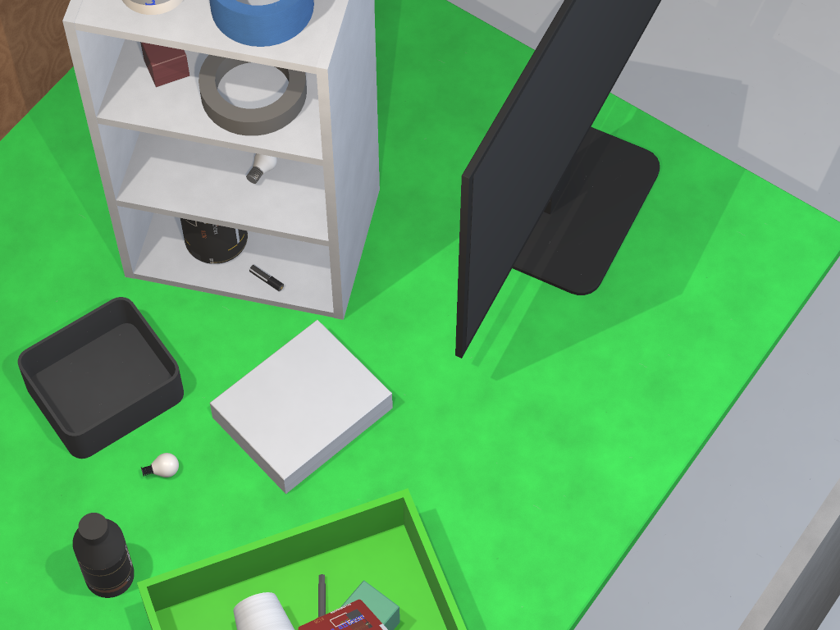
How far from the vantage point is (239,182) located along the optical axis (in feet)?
7.38

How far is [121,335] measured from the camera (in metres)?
2.34

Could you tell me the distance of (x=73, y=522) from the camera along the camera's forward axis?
223.2cm

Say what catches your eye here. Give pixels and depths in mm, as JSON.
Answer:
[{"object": "bottle", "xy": [102, 556], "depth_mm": 2105}, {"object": "battery", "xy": [266, 277], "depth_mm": 2360}]

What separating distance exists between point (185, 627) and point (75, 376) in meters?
0.33

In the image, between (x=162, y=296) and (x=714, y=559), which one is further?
(x=714, y=559)

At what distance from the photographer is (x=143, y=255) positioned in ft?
7.83

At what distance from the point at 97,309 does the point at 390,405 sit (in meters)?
0.35

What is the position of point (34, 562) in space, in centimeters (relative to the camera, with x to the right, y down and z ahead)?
(-41.6, 26.7, 220.9)

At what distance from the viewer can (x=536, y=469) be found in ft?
7.43

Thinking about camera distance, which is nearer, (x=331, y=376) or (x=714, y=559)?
(x=331, y=376)

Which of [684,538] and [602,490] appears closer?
[602,490]

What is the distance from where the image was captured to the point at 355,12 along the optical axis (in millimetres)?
2030

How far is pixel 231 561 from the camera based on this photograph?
2141 mm

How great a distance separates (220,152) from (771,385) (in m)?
1.12

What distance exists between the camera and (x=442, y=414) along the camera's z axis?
2.30m

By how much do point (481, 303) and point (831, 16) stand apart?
56.00 inches

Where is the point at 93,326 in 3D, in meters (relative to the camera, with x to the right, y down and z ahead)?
(-0.370, 0.013, 2.317)
